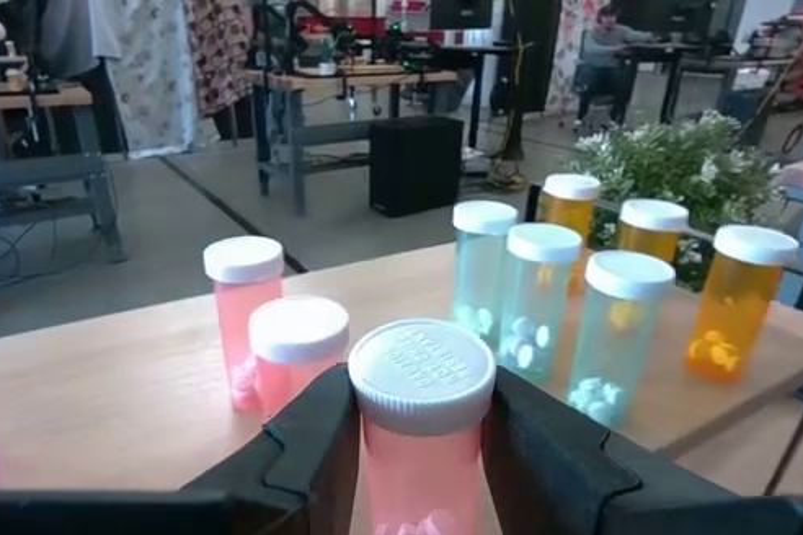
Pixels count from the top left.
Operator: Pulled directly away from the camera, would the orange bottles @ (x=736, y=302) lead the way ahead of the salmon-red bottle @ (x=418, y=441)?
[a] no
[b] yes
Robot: b
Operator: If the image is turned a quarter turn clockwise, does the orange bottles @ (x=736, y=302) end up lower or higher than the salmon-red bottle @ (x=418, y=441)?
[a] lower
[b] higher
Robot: a
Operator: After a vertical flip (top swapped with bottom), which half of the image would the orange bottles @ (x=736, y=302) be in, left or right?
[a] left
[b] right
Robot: b
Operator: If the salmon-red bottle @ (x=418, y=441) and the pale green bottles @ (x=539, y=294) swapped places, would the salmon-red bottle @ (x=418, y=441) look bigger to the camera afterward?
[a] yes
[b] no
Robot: b
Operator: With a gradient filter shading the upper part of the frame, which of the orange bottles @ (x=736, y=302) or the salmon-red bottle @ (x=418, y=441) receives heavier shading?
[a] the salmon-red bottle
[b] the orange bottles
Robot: b
